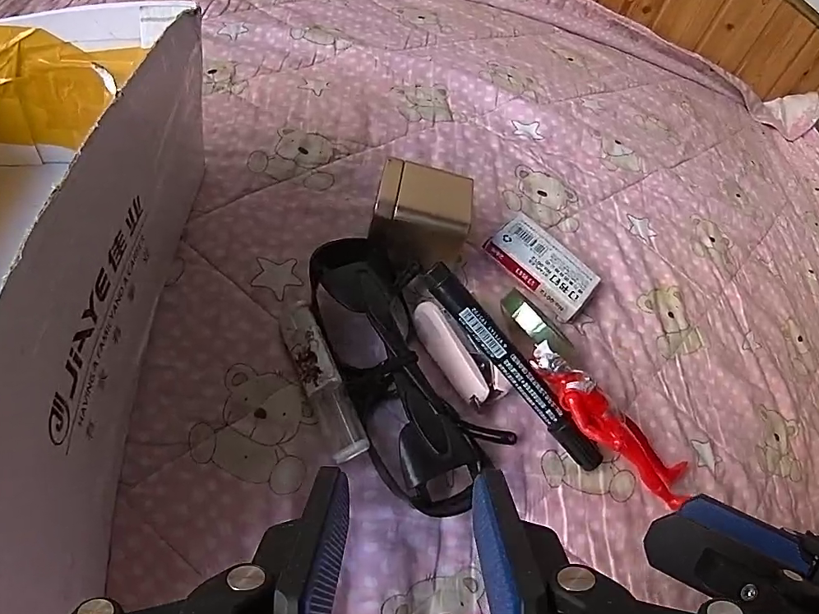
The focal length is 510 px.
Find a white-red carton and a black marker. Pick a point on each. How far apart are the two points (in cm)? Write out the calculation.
White-red carton: at (540, 268), depth ≈ 29.8 cm
Black marker: at (511, 361), depth ≈ 23.8 cm
Gap in the image plane ≈ 6.4 cm
Depth gap = 29.8 − 23.8 = 6.0 cm
Total distance = √(gap in the image plane² + depth gap²) = √(6.4² + 6.0²) = 8.8 cm
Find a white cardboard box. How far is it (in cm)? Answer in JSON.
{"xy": [79, 328], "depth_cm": 15.3}
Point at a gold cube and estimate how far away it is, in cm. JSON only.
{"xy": [422, 201], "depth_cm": 25.9}
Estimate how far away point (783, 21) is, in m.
0.489
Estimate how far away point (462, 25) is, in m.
0.477
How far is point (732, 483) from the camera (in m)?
0.276
